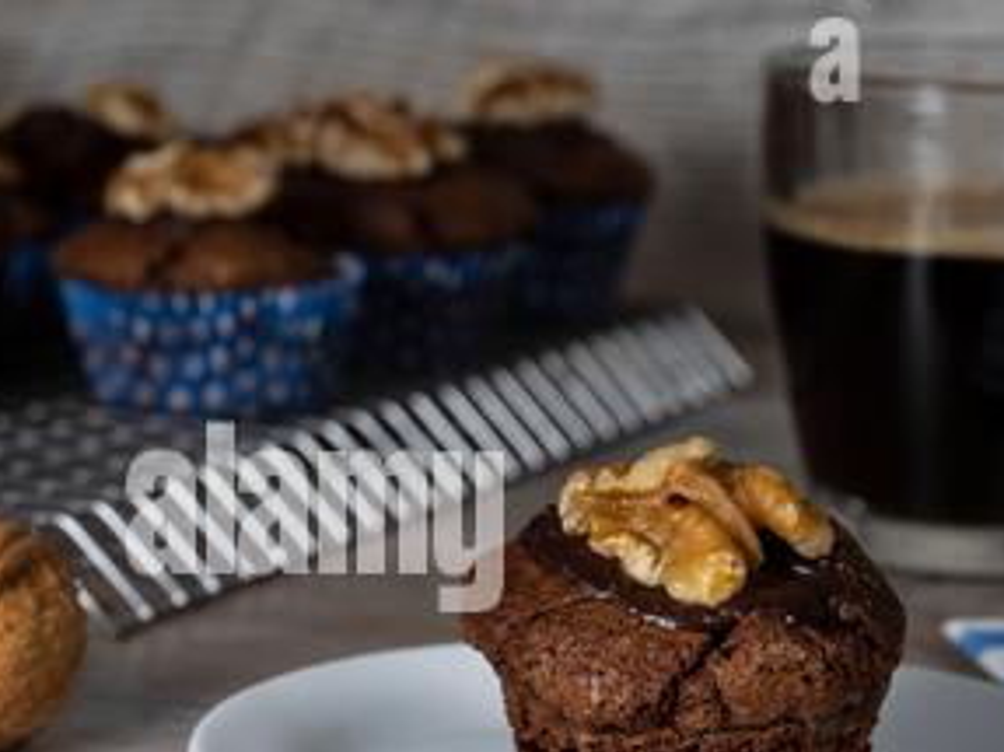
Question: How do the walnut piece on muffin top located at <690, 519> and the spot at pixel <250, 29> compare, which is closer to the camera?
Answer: The walnut piece on muffin top located at <690, 519>.

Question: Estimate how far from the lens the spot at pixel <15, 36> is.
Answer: About 118 centimetres.

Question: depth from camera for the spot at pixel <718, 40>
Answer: About 111 centimetres.

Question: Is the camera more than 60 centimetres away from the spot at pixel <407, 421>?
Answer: Yes.

